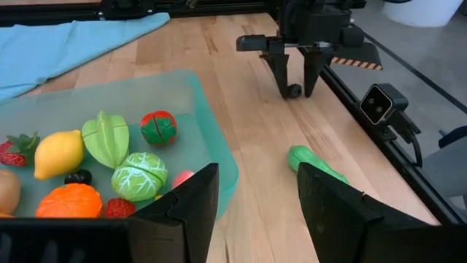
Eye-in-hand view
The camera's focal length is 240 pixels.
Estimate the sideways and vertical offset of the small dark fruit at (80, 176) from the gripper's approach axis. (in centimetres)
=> Left 17.4 cm / down 7.1 cm
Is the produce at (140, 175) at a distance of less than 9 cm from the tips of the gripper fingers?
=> No
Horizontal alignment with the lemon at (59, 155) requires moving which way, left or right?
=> Left
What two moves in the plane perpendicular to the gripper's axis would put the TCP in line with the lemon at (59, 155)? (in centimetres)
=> Left 19.9 cm / down 5.2 cm
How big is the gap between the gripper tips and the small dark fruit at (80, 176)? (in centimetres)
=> 22.3 cm
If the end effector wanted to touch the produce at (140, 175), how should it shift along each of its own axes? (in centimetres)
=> Left 10.2 cm / down 6.0 cm / forward 10.3 cm
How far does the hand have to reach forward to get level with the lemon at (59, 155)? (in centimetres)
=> 13.0 cm
